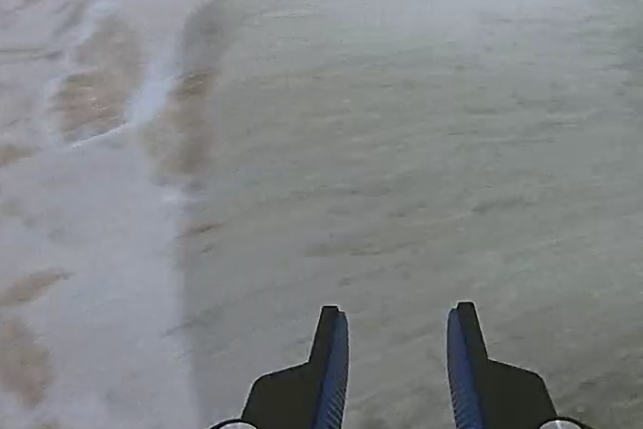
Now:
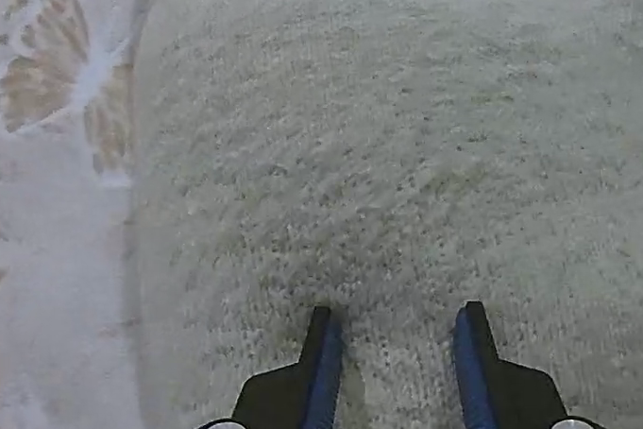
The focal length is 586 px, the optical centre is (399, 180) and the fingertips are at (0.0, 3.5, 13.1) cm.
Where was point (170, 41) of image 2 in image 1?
[232, 76]
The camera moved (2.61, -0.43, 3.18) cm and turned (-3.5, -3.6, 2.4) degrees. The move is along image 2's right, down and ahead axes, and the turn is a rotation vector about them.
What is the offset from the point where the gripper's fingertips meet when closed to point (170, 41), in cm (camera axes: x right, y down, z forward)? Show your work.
Same point in image 1: (232, 76)
Lens distortion: too large to triangulate
Estimated depth: about 14.6 cm
Right of the camera: about -6.2 cm
Down from the camera: about -3.8 cm
Offset = (right, down, depth) - fingertips = (-6.2, -3.8, 14.6) - (0.0, 3.5, 13.1) = (-6.2, -7.3, 1.5) cm
Between the fingers? no
